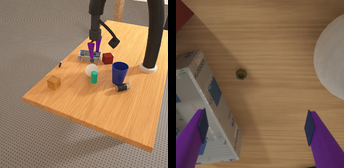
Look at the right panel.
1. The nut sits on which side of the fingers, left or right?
left
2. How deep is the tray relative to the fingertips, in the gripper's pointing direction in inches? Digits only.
3.0
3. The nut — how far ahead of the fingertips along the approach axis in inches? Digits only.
2.9
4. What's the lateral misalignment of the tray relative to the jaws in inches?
3.3 left
